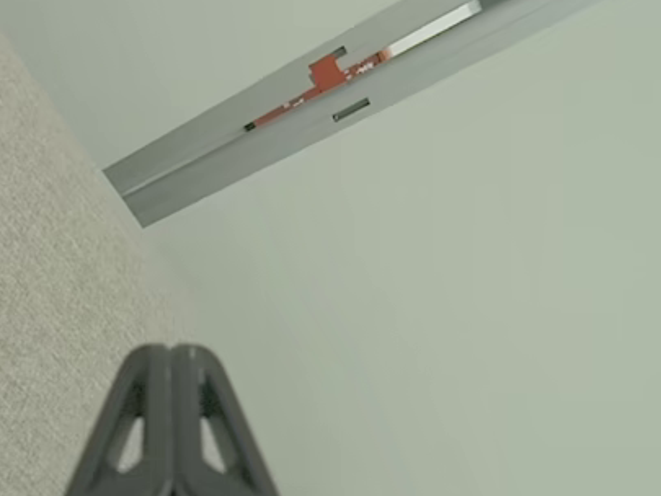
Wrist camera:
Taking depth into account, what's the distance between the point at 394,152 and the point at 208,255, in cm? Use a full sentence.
The point at 394,152 and the point at 208,255 are 21.1cm apart.
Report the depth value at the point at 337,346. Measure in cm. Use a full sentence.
In this image, the depth of the point at 337,346 is roughly 90.7cm.
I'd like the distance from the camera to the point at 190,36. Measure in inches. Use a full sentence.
The camera is separated from the point at 190,36 by 28.6in.
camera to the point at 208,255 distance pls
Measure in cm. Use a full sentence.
The estimated depth of the point at 208,255 from the camera is 83.6cm.
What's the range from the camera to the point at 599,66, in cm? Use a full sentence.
From the viewpoint of this photo, the point at 599,66 is 78.4cm away.
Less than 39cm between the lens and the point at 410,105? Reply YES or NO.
NO.
